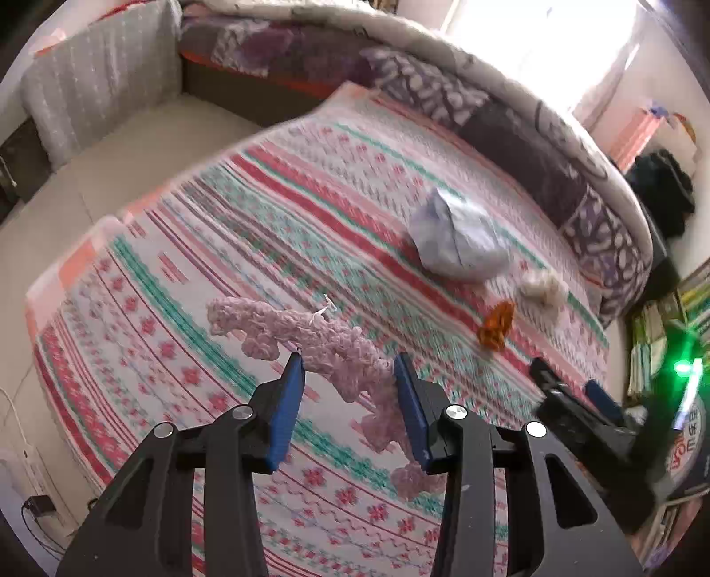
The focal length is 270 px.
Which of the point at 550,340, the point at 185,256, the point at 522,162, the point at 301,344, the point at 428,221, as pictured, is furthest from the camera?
the point at 522,162

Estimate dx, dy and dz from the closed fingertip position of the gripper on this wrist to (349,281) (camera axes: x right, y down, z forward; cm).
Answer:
(0.0, -4.6, 10.7)

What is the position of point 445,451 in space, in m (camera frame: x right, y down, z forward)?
(0.026, 0.043, 0.063)

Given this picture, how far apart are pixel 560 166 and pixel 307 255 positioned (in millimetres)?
502

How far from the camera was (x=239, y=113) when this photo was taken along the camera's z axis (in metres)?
0.74

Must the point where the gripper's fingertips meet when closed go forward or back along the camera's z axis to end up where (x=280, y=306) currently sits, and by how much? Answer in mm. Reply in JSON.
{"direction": "forward", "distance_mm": 82}

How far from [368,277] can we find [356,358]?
130 mm

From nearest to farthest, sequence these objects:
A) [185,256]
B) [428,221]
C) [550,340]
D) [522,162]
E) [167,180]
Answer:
[185,256]
[428,221]
[550,340]
[522,162]
[167,180]

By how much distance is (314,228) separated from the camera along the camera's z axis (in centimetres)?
25.3

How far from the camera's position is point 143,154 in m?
0.62

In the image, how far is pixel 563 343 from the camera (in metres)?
0.27

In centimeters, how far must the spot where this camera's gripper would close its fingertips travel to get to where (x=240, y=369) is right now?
9.9

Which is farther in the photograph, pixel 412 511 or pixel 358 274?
pixel 358 274

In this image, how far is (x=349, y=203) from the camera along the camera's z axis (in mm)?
278

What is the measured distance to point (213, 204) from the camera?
0.785 ft

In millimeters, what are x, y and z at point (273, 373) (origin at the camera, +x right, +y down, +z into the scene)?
(-56, 58, 190)

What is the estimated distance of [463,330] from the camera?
0.797 ft

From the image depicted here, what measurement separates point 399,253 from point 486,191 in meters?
0.21

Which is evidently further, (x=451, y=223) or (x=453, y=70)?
(x=453, y=70)

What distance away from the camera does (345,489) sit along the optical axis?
0.16m

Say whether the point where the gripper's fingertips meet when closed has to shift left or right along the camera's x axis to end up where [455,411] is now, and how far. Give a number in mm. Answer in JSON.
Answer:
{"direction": "right", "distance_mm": 33}

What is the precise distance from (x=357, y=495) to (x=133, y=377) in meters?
0.19

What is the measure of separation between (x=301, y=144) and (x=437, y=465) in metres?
0.35

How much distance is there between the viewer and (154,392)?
0.16 meters

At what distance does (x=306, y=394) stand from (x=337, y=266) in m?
0.11

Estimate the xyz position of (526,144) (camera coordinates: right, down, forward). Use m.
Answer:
(0.327, -0.277, 0.371)

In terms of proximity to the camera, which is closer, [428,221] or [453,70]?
[428,221]
